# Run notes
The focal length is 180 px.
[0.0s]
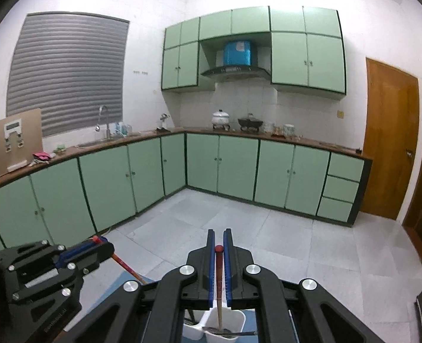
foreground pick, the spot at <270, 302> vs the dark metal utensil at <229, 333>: The spot at <270, 302>.
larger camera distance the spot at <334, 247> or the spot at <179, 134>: The spot at <179, 134>.
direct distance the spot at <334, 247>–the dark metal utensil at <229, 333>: 1.50 meters.
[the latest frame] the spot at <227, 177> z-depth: 2.11 meters.
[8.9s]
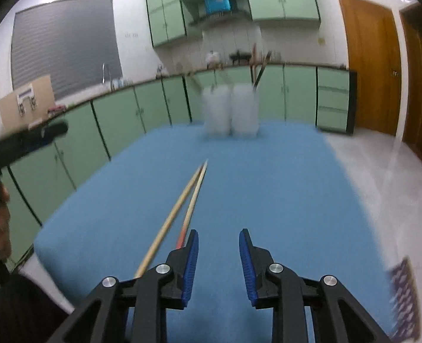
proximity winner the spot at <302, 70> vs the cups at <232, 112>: The cups at <232, 112>.
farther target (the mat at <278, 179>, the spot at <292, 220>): The mat at <278, 179>.
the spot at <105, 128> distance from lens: 1.40 meters.
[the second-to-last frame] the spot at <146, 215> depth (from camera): 1.77 meters.
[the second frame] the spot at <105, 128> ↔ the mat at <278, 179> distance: 1.60 meters.
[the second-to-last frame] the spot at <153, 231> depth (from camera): 1.52 meters.
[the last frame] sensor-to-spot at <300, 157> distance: 0.32 meters.
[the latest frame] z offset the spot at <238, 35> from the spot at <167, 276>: 1.98 meters.
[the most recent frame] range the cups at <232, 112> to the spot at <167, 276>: 0.43 meters.
